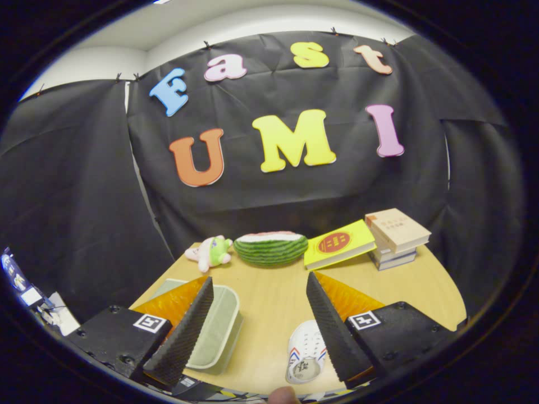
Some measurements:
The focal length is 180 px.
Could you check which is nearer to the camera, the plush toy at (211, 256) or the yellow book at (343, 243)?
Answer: the yellow book
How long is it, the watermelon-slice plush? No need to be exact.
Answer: 28 cm
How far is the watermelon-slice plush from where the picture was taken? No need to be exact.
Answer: 66 cm
